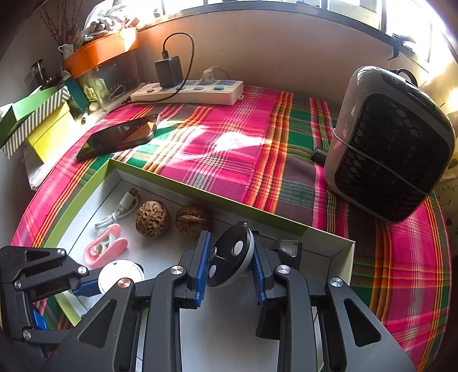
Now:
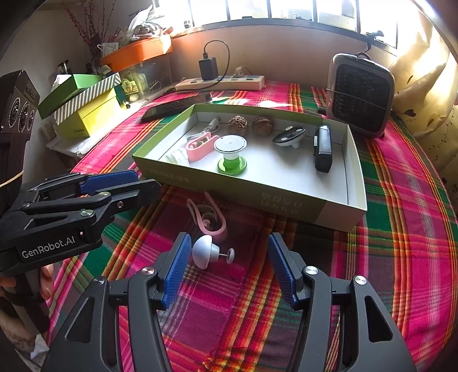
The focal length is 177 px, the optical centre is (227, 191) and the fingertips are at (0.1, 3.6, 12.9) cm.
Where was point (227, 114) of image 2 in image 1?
[149, 183]
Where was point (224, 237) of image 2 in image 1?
out of view
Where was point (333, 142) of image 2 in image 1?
[315, 255]
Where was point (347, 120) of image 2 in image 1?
[355, 198]
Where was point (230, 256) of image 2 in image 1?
out of view
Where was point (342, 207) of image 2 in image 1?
out of view
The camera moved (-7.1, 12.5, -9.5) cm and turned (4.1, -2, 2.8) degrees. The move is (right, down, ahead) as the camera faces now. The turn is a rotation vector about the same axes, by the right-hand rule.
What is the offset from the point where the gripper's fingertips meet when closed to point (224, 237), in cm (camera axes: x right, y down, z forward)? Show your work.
In image 1: out of view, so can't triangulate
Depth by eye ≈ 13.6 cm
Right of the camera = (x − centre x) × depth / focal length = (224 − 227) × 13.6 / 177 = -0.2 cm
Down from the camera = (y − centre y) × depth / focal length = (237 − 191) × 13.6 / 177 = 3.5 cm
Offset = (right, down, depth) − fingertips = (-0.2, 3.5, 13.6) − (0.1, 3.6, 12.9) = (-0.3, -0.1, 0.7) cm
If I closed now, would that point be between the fingertips? maybe
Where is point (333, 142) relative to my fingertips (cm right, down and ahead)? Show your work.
In image 1: (315, 255)
Lens distortion: too large to triangulate
Depth by eye ≈ 21.2 cm
Right of the camera ≈ 15.0 cm
Down from the camera ≈ -7.0 cm
Offset = (right, down, depth) − fingertips = (15.0, -7.0, 21.2) − (0.1, 3.6, 12.9) = (14.9, -10.6, 8.3) cm
If I closed now, would that point be between the fingertips? no
